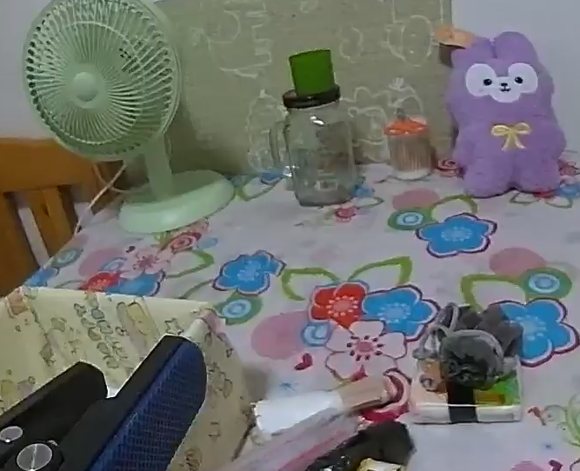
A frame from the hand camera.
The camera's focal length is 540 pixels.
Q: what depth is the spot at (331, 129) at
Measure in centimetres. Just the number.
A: 63
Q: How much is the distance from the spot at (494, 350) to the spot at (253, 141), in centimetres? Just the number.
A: 58
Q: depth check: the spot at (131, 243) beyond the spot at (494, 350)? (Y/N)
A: Y
